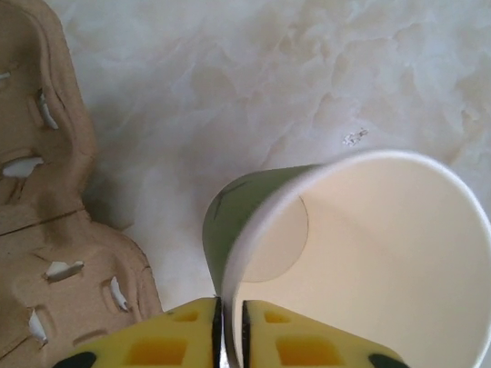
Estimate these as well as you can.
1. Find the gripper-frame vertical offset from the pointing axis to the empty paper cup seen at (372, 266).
down 25 mm
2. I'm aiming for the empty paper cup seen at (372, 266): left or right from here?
right
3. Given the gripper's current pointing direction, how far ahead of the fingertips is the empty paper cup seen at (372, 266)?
53 mm
